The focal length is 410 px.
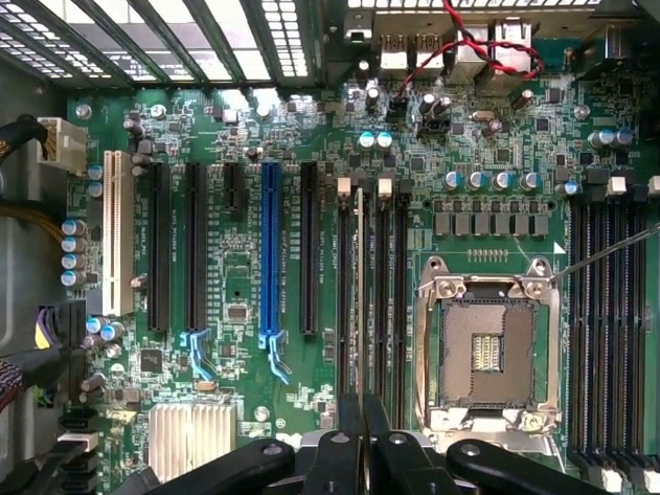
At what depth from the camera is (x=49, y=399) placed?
0.198 metres

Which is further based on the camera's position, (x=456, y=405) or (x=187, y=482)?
(x=456, y=405)

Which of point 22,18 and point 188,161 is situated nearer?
point 22,18

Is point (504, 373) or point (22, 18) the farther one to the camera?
point (504, 373)

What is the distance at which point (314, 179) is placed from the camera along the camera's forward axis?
219 mm

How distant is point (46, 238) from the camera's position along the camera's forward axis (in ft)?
0.713

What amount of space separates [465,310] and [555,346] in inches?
2.07

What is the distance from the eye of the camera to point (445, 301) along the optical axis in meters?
0.219

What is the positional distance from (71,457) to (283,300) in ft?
0.446

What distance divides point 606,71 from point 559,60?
24 millimetres

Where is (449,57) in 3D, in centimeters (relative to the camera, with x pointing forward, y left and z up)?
(20.6, -6.0, 9.5)

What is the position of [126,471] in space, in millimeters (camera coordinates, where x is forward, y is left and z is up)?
(224, 113, -124)

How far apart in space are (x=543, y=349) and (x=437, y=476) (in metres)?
0.169

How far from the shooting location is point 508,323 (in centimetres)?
21.9

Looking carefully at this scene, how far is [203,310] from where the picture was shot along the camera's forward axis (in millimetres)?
222

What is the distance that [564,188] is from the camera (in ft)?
0.699

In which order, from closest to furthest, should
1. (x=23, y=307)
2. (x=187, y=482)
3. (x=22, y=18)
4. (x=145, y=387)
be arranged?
1. (x=187, y=482)
2. (x=22, y=18)
3. (x=23, y=307)
4. (x=145, y=387)

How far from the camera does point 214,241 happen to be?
225mm

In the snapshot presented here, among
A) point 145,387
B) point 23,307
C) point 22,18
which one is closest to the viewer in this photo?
point 22,18

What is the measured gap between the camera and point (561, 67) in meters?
0.219

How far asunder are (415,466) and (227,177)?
0.566 ft

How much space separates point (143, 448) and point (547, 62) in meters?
0.302

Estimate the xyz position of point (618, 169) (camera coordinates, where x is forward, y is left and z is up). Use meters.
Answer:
(0.219, -0.154, 0.042)
